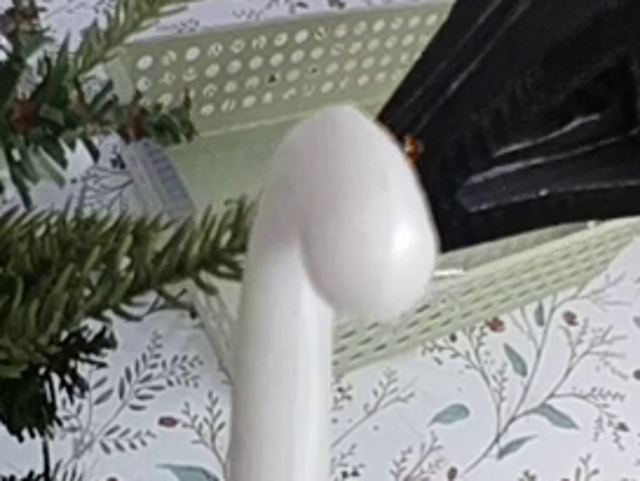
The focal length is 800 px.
Input: What depth does the camera see the point at 350,273 at in cm? Just the number.
Output: 7.6
Input: What depth does the camera see the point at 305,404 at in cm? Just the number.
Output: 7.6
Input: What depth does the camera see the point at 66,259 at in cm? Just the number.
Output: 13.1
Input: What depth does the camera see the point at 444,423 at in cm? Just the number.
Output: 42.2
Input: What depth does the camera see the point at 38,414 at in cm? Just the number.
Output: 17.0
